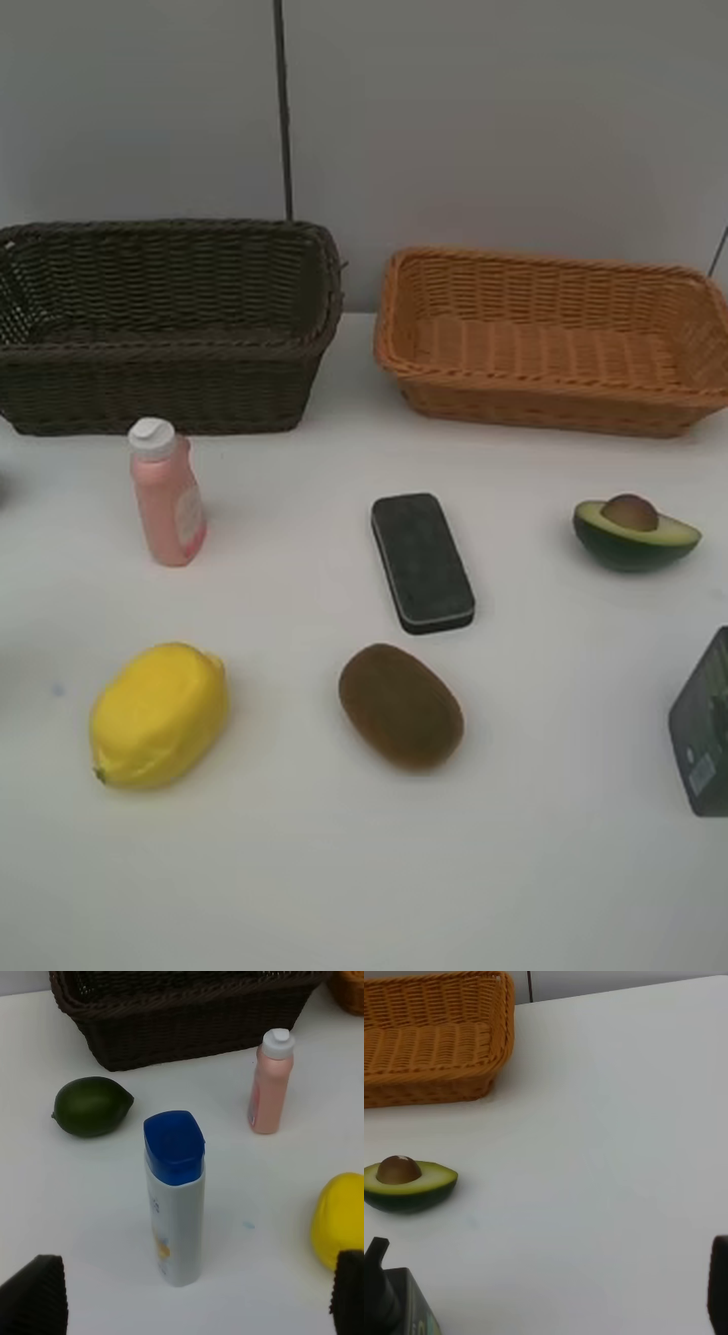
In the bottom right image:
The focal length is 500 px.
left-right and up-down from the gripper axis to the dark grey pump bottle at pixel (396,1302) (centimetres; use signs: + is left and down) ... [+7.1, +12.0]
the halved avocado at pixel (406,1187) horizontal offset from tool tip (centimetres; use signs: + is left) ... +9.5
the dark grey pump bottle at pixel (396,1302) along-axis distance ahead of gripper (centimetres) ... 13.0
